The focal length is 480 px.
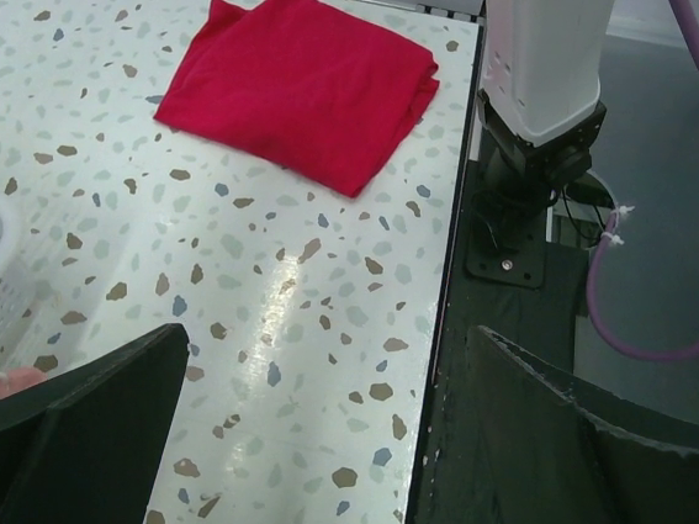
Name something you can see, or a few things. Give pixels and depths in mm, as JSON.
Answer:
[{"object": "folded red cloth", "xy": [301, 79], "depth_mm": 502}]

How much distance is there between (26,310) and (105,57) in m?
0.297

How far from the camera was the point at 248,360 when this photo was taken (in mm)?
400

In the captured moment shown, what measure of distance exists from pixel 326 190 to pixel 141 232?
0.177 m

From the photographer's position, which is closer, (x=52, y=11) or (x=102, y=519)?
(x=102, y=519)

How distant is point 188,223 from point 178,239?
0.059 ft

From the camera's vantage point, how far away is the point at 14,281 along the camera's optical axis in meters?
0.368

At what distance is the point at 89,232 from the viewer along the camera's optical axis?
44.1 centimetres

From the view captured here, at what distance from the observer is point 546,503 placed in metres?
0.089

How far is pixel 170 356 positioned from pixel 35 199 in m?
0.417

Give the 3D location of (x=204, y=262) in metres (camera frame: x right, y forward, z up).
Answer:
(-0.131, 0.434, 0.000)

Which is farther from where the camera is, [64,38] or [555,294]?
[64,38]

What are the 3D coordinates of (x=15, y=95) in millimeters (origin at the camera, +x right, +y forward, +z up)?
(-355, 503, 177)

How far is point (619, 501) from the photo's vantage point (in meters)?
0.065

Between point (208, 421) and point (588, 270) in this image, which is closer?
point (208, 421)

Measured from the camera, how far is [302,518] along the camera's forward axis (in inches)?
13.94

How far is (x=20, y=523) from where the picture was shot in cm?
7.2

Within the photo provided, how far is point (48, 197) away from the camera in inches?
17.92
